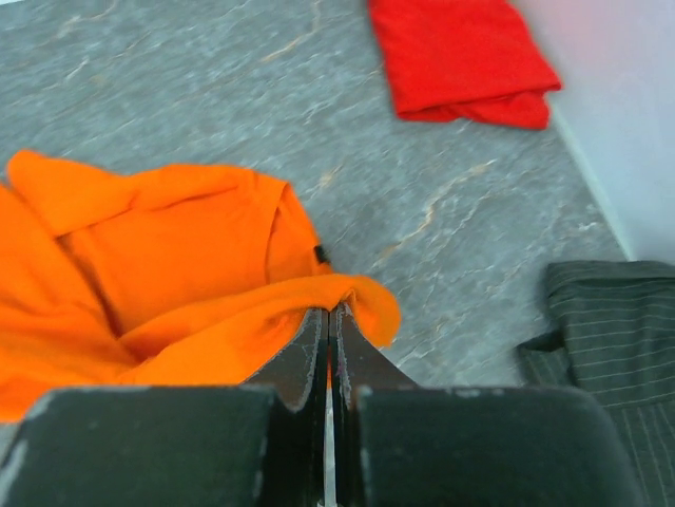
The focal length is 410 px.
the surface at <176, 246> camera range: 40.5 cm.
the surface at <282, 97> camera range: 46.1 cm.
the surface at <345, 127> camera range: 45.3 cm.
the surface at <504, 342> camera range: 39.2 cm.
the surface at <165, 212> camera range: 41.5 cm.
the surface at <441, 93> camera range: 43.7 cm.
